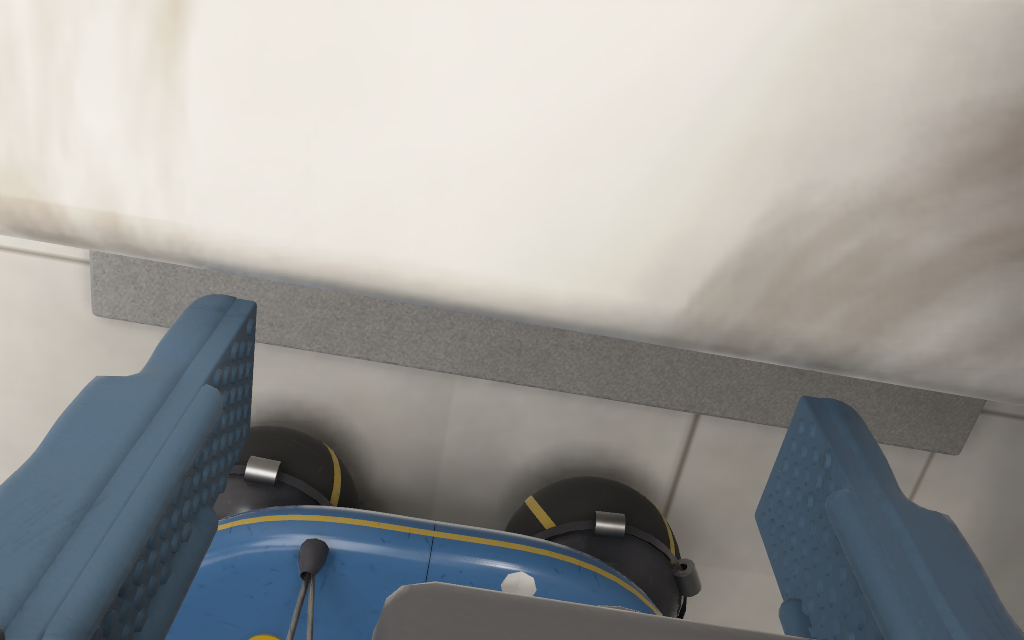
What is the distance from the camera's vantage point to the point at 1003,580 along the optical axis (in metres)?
1.183

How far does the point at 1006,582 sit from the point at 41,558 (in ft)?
4.429

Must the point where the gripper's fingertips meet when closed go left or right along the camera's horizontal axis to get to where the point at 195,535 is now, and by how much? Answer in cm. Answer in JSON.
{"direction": "left", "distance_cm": 4.8}

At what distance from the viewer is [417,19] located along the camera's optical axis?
117 mm

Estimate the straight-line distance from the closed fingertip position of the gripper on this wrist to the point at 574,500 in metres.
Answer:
0.855

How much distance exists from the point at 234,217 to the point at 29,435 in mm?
1135

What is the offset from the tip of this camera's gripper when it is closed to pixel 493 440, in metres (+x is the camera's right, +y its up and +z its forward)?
(-0.025, -0.134, 0.937)

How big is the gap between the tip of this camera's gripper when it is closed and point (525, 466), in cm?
96.8

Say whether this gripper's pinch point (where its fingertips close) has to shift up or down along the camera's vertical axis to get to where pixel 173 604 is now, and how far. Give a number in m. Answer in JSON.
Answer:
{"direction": "down", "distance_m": 0.022}

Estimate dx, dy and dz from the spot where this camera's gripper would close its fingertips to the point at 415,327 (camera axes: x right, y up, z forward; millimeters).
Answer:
(-112, 8, 845)

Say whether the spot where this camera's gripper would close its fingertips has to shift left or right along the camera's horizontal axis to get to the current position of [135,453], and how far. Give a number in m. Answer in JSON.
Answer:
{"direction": "left", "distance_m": 0.048}

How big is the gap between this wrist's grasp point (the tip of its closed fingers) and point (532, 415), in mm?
925

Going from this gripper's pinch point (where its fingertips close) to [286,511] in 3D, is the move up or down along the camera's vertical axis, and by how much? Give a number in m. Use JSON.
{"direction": "down", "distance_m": 0.170}

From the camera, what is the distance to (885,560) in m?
0.117

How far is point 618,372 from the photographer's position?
102.5cm

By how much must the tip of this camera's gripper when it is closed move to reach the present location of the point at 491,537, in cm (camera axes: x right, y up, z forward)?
(-2.2, -19.7, 70.4)

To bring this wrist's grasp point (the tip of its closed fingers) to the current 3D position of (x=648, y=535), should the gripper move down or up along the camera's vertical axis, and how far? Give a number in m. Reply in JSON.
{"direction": "down", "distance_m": 0.219}

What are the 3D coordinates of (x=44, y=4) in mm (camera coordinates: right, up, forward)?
(-62, 42, 117)

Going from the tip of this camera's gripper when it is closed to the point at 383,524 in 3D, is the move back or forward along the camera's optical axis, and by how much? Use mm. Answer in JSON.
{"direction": "forward", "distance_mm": 691}

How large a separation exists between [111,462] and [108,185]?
0.146 feet
